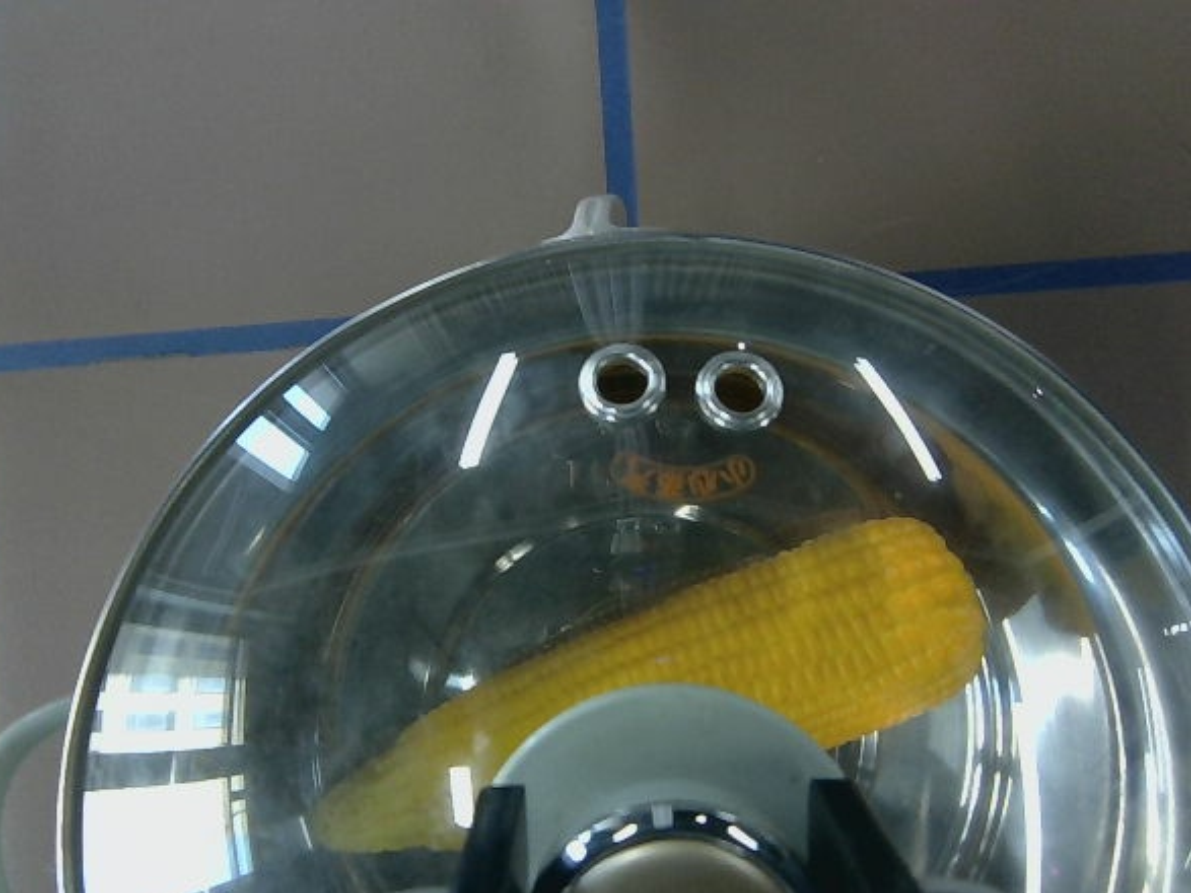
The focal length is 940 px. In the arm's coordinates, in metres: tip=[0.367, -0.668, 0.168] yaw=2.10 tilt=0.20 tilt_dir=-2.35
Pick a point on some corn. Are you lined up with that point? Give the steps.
Corn: pixel (849, 630)
Going straight down, the gripper lands at: (666, 833)
Offset right in the image: about 0.045 m
Offset up in the image: about 0.029 m
Image right, in the arm's axes = (cos(yaw), sin(yaw)) = (cos(2.10), sin(2.10)) = (-0.505, 0.863)
Image up, in the arm's axes = (-sin(yaw), cos(yaw)) = (-0.863, -0.505)
Move = offset right * image right + offset up * image up = 0.045 * (-0.505, 0.863) + 0.029 * (-0.863, -0.505) = (-0.048, 0.024) m
Target = tip + move = (0.367, -0.668) + (-0.048, 0.024) = (0.319, -0.644) m
Length of the move = sqrt((-0.048)^2 + 0.024^2) = 0.054 m
Lined up (within 0.02 m)? 0.054 >= 0.02, so no
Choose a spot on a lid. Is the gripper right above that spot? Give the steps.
Lid: pixel (575, 427)
Going straight down, the gripper lands at: (666, 833)
Offset right in the image: about -0.020 m
Offset up in the image: about 0.084 m
Image right, in the arm's axes = (cos(yaw), sin(yaw)) = (cos(2.10), sin(2.10)) = (-0.505, 0.863)
Image up, in the arm's axes = (-sin(yaw), cos(yaw)) = (-0.863, -0.505)
Move = offset right * image right + offset up * image up = -0.020 * (-0.505, 0.863) + 0.084 * (-0.863, -0.505) = (-0.062, -0.060) m
Target = tip + move = (0.367, -0.668) + (-0.062, -0.060) = (0.305, -0.728) m
Length of the move = sqrt((-0.062)^2 + (-0.060)^2) = 0.086 m
Lined up (within 0.02 m)? 0.086 >= 0.02, so no
